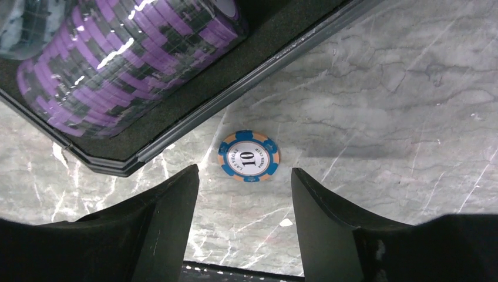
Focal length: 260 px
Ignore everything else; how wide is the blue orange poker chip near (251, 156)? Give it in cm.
about 4.0 cm
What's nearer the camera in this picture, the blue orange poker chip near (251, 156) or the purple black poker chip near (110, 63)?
the purple black poker chip
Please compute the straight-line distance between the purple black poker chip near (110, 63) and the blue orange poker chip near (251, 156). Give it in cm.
about 10.9 cm
